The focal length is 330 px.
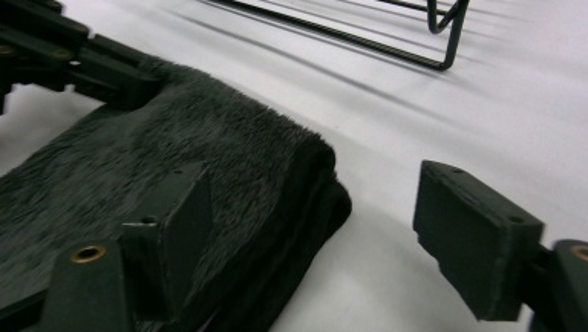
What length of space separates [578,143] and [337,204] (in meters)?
0.097

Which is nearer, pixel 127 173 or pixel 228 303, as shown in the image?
pixel 228 303

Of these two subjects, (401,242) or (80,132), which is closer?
(401,242)

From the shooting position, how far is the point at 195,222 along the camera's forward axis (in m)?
0.080

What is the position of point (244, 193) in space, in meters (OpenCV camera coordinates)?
(-0.019, 0.011, 0.130)

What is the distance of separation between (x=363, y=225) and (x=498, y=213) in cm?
6.8

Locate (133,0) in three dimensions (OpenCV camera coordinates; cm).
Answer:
(-13.8, -14.3, 27.9)

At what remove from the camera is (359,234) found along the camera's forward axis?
132 mm

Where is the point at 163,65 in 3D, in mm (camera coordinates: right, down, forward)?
(-74, -57, 185)

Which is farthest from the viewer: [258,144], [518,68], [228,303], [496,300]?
[518,68]

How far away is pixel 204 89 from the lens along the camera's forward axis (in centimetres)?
16.5

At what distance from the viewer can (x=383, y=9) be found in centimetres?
20.0

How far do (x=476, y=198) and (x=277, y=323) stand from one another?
83 mm

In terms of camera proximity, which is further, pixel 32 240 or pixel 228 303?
pixel 32 240

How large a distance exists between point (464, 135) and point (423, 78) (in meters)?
0.038

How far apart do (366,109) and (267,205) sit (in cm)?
7.4

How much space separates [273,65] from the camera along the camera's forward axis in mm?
196

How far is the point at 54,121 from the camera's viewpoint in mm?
215

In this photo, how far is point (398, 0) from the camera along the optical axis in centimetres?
19.8

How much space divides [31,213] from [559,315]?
0.190 m

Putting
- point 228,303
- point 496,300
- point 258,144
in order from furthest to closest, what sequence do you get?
point 258,144 > point 228,303 > point 496,300

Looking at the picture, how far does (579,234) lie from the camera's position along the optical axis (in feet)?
0.382

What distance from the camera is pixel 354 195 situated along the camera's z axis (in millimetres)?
142
